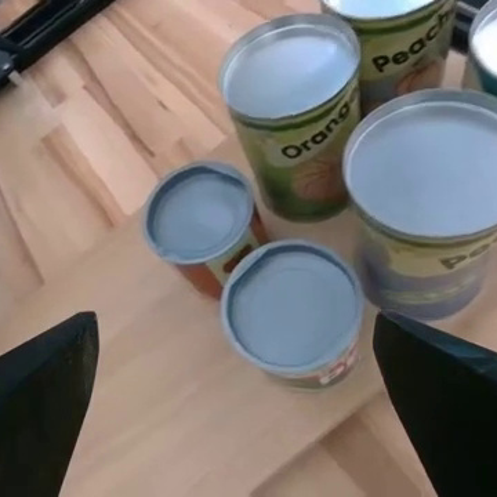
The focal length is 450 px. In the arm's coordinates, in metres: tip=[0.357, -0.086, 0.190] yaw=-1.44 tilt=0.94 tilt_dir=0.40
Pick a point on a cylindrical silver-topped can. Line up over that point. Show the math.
Cylindrical silver-topped can: at (445, 156)
Where the gripper would land: (321, 425)
Error right in the image ≈ 0.070 m
Error up in the image ≈ 0.080 m
Image right, in the arm's axes = (cos(yaw), sin(yaw)) = (cos(-1.44), sin(-1.44)) = (0.130, -0.991)
Image up, in the arm's axes = (-sin(yaw), cos(yaw)) = (0.991, 0.130)
Move = error right · image right + error up · image up = 0.070 · (0.130, -0.991) + 0.080 · (0.991, 0.130) = (0.088, -0.059) m
Goal = tip + move = (0.357, -0.086) + (0.088, -0.059) = (0.445, -0.145) m
Distance to move = √(0.088² + (-0.059)²) = 0.106 m
Lined up before the move (within 0.02 m)? 0.106 ≥ 0.02, so no
